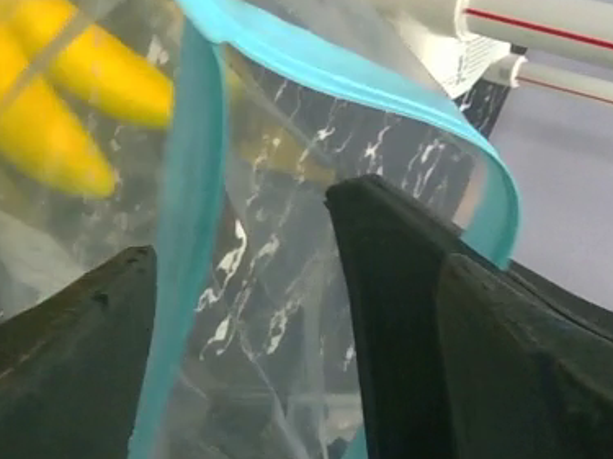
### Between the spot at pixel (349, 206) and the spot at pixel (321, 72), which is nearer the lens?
Should be the spot at pixel (321, 72).

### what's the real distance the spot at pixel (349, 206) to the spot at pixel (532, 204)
About 728 mm apart.

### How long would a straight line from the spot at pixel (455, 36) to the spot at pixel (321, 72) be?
That's roughly 178 mm.

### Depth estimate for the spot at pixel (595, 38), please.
It's about 273 mm away.

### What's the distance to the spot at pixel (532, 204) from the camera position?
That's 866 mm.

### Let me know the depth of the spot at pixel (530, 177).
Looks like 873 mm.

